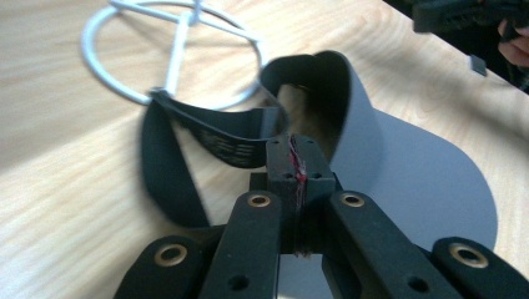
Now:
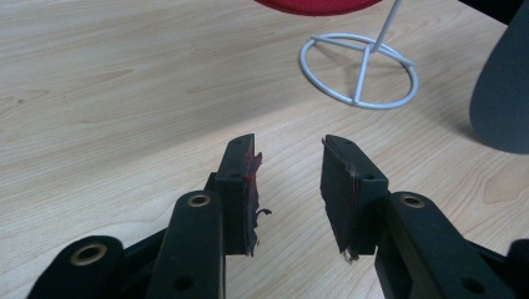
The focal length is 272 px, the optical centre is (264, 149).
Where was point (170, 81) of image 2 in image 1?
out of view
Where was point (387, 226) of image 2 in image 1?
on the gripper
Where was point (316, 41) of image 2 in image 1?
[120, 10]
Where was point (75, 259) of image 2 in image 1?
on the gripper
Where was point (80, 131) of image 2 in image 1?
out of view
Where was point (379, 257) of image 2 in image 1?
on the gripper
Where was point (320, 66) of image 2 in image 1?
[120, 49]
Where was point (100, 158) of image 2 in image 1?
out of view
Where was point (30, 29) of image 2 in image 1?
out of view
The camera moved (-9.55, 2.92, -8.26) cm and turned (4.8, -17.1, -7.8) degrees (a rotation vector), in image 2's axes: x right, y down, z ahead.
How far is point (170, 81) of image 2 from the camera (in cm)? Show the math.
Same point in image 1: out of view, so can't triangulate
Depth ≈ 26.3 cm
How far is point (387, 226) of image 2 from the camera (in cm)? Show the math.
Same point in image 1: it moves with the camera, so can't triangulate
Depth ≈ 7.3 cm
